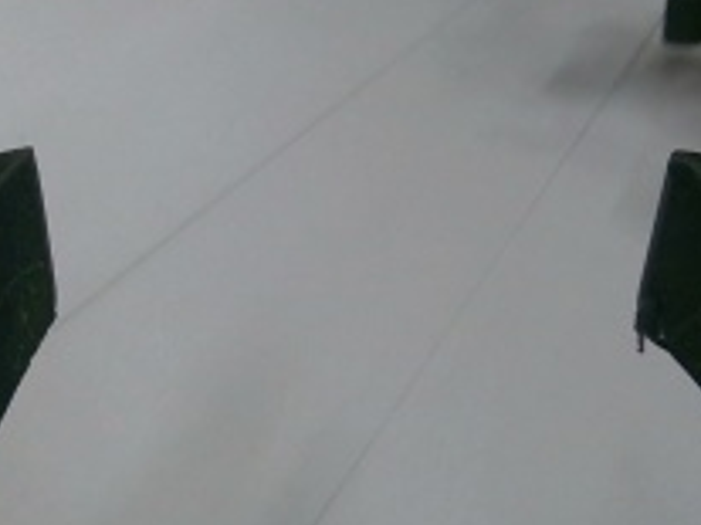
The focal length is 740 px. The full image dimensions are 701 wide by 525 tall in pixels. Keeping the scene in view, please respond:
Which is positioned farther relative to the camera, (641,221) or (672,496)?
(641,221)

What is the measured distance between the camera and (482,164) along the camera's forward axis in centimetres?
31.6

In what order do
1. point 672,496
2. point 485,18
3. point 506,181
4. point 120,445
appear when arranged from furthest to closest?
point 485,18 > point 506,181 > point 672,496 > point 120,445

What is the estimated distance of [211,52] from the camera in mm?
329

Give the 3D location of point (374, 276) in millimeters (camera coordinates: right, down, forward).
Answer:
(8, 5, 253)

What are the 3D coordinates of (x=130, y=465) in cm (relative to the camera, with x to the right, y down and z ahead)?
(-5.6, 5.2, 18.3)

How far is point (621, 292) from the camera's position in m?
0.277

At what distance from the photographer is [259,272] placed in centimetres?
24.1

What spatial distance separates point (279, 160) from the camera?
0.286m

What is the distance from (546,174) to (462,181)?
42 millimetres

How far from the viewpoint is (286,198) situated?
0.888 ft

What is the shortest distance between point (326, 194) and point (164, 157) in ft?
0.205

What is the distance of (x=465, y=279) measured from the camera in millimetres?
263

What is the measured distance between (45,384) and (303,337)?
0.076 metres

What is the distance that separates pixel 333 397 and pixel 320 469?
0.078ft

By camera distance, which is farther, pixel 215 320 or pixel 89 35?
pixel 89 35

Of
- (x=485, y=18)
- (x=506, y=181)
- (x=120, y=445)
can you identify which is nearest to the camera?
(x=120, y=445)

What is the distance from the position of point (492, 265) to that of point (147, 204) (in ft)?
0.412

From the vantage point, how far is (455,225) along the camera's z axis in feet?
0.930

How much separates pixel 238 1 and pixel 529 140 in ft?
0.527

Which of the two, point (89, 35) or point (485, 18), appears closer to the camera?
point (89, 35)

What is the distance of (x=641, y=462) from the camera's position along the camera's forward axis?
8.83 inches

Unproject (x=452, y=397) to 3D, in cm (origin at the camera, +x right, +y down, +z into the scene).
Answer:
(3.0, 4.1, 22.5)
